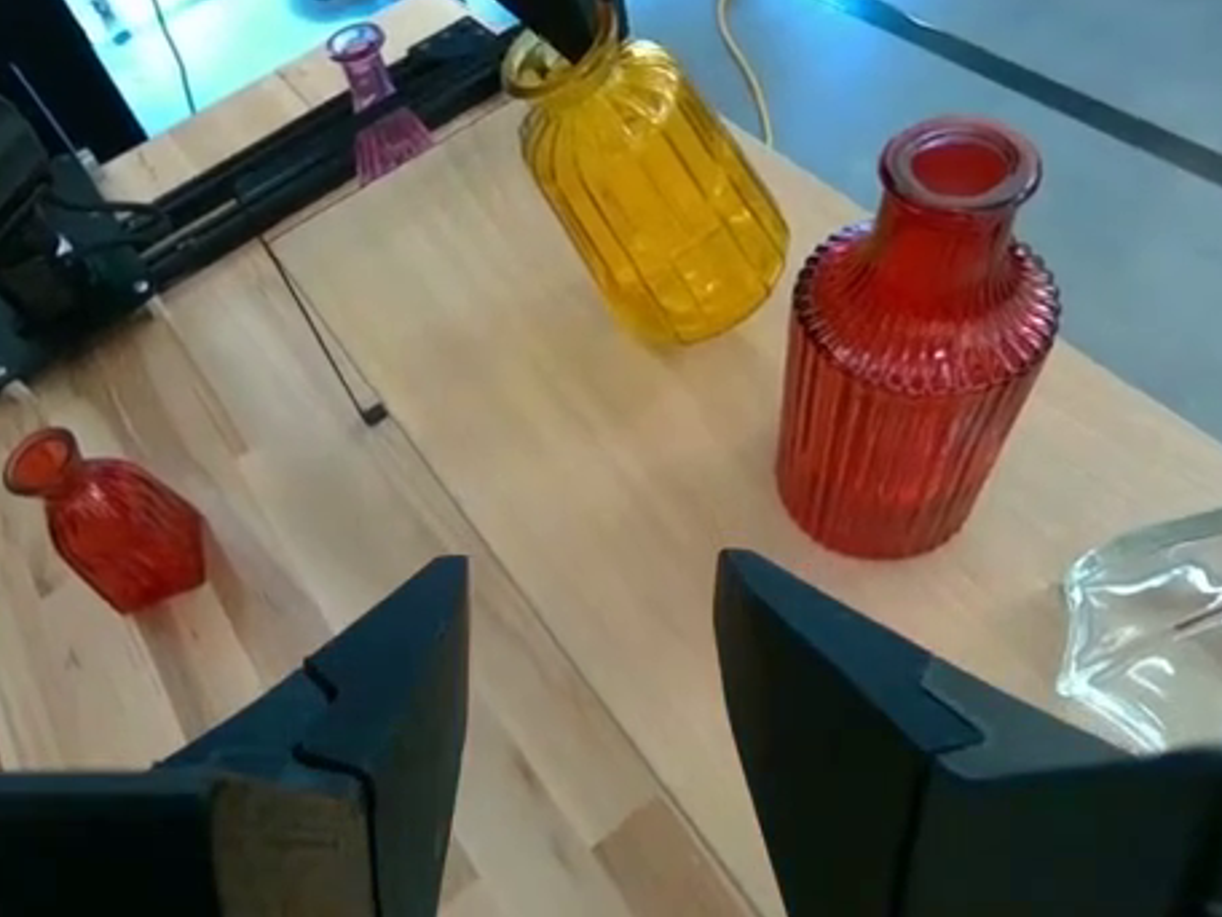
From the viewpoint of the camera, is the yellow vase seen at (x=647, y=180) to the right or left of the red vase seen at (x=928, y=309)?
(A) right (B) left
B
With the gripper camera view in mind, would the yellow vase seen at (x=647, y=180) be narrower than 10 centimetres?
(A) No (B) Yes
B
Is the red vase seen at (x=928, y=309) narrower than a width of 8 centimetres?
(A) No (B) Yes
B
